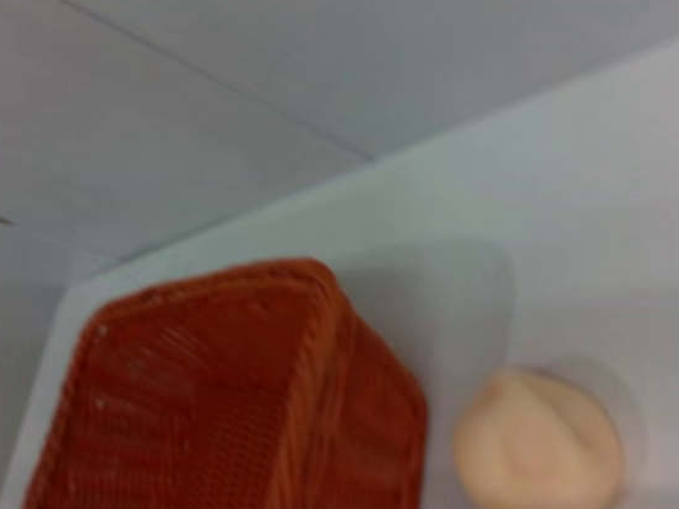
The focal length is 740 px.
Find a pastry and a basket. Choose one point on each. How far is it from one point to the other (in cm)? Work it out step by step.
Pastry: pixel (537, 443), depth ≈ 26.1 cm
Basket: pixel (232, 415), depth ≈ 47.9 cm
Offset across the image ≈ 14.1 cm
Depth offset = 47.9 - 26.1 = 21.8 cm
Distance = √(offset across the image² + depth offset²) = √(14.1² + 21.8²) = 26.0 cm
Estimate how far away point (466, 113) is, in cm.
40.8
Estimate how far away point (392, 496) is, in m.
0.321
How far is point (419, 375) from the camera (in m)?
0.371
